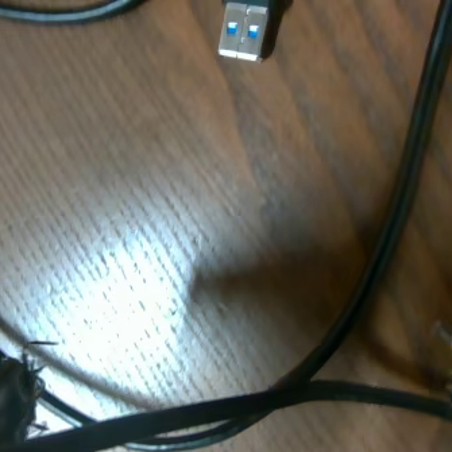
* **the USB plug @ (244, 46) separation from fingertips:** 0.092 m
